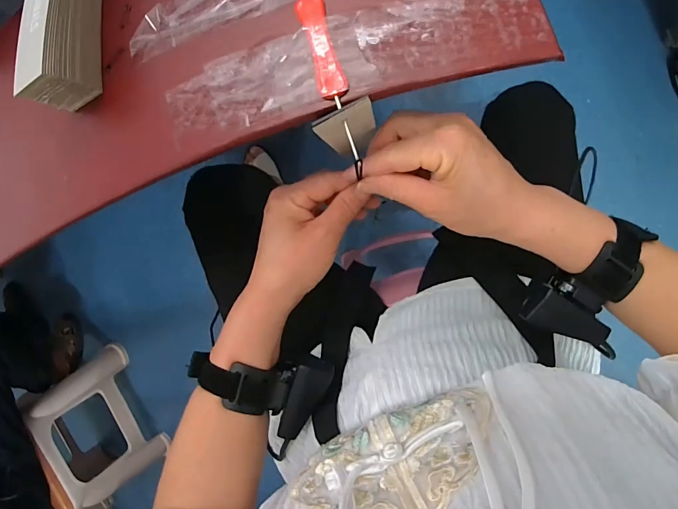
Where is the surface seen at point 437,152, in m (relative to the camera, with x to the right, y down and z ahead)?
(0.055, -0.058, 0.220)

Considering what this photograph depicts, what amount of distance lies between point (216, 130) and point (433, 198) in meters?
0.13

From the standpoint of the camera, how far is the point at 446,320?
344 millimetres

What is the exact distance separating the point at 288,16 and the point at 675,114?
3.690 ft

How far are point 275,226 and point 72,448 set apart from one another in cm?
136.0

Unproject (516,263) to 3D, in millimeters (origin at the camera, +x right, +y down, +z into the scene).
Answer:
(164, 9, 352)

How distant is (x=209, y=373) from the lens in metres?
0.28

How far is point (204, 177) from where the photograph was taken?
55.1cm

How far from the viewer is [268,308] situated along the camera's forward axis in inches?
10.71

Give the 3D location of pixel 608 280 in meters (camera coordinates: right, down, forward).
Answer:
(0.171, 0.017, 0.217)

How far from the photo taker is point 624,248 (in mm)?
209

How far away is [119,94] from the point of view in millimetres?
225

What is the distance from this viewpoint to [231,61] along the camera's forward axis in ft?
0.69

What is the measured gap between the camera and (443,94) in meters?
0.86

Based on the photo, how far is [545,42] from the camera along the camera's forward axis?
7.21 inches

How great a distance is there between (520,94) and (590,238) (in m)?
0.35
